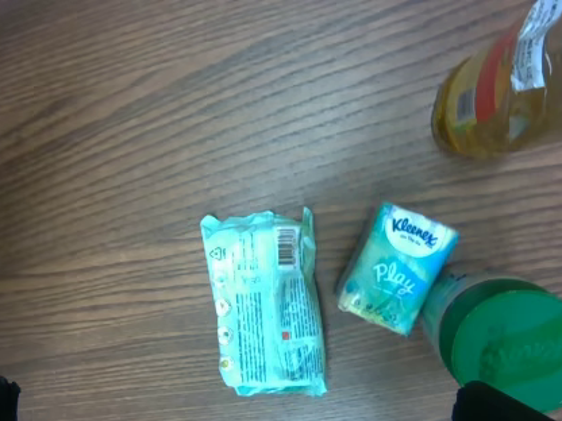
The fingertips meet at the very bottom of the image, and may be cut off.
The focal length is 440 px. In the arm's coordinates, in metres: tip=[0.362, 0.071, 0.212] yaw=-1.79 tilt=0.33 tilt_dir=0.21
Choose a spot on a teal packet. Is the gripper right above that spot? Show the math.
Teal packet: at (260, 244)
Where the gripper would land: (289, 257)
Offset right in the image ~ -0.020 m
Offset up in the image ~ 0.007 m
Image right, in the arm's axes = (cos(yaw), sin(yaw)) = (cos(-1.79), sin(-1.79)) = (-0.217, -0.976)
Image up, in the arm's axes = (-sin(yaw), cos(yaw)) = (0.976, -0.217)
Move = offset right * image right + offset up * image up = -0.020 * (-0.217, -0.976) + 0.007 * (0.976, -0.217) = (0.011, 0.018) m
Target = tip + move = (0.362, 0.071) + (0.011, 0.018) = (0.373, 0.089) m
Length of the move = sqrt(0.011**2 + 0.018**2) = 0.021 m
Lined up (within 0.02 m)? 0.021 >= 0.02, so no
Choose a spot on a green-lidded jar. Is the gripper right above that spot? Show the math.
Green-lidded jar: at (509, 335)
Where the gripper would land: (289, 257)
Offset right in the image ~ 0.112 m
Offset up in the image ~ -0.025 m
Image right, in the arm's axes = (cos(yaw), sin(yaw)) = (cos(-1.79), sin(-1.79)) = (-0.217, -0.976)
Image up, in the arm's axes = (-sin(yaw), cos(yaw)) = (0.976, -0.217)
Move = offset right * image right + offset up * image up = 0.112 * (-0.217, -0.976) + (-0.025) * (0.976, -0.217) = (-0.049, -0.104) m
Target = tip + move = (0.362, 0.071) + (-0.049, -0.104) = (0.313, -0.033) m
Length of the move = sqrt((-0.049)**2 + (-0.104)**2) = 0.115 m
Lined up (within 0.02 m)? 0.115 >= 0.02, so no
